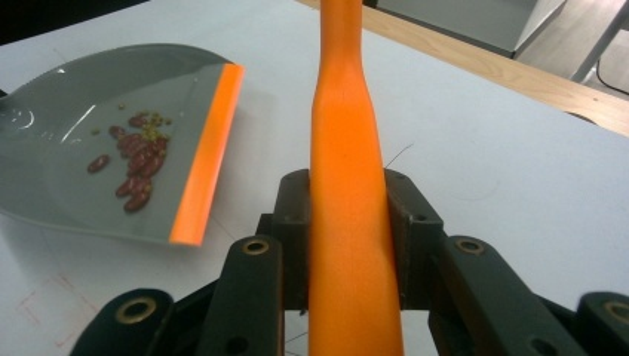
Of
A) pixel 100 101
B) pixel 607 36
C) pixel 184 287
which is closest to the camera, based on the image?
pixel 184 287

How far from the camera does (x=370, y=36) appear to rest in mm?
395

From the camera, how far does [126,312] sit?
0.186 feet

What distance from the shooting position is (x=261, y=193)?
242 mm

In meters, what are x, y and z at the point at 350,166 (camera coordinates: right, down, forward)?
(0.011, -0.003, 0.095)

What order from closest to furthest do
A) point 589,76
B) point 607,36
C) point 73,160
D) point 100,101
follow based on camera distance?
point 73,160 < point 100,101 < point 607,36 < point 589,76

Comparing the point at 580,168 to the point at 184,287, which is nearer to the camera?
the point at 184,287

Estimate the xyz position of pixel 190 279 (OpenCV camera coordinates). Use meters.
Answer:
(-0.077, 0.064, 0.200)

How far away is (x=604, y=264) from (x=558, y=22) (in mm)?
2109

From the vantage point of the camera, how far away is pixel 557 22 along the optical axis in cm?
173.5

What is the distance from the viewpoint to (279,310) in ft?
0.177

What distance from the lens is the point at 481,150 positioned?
10.62 inches

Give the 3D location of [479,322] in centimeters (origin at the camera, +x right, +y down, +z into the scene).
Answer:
(2.7, 2.4, 5.2)

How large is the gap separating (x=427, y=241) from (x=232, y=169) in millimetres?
205

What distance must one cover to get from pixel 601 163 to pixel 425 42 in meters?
0.251

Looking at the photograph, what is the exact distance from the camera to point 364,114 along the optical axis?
0.361ft

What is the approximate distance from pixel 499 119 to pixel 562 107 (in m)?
0.104

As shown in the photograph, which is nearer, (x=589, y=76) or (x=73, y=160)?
(x=73, y=160)

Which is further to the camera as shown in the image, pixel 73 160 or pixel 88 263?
pixel 73 160

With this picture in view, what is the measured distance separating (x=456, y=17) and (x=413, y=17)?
228mm

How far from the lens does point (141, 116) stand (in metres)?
0.269

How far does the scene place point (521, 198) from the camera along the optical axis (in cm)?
23.8

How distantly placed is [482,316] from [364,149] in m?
0.057
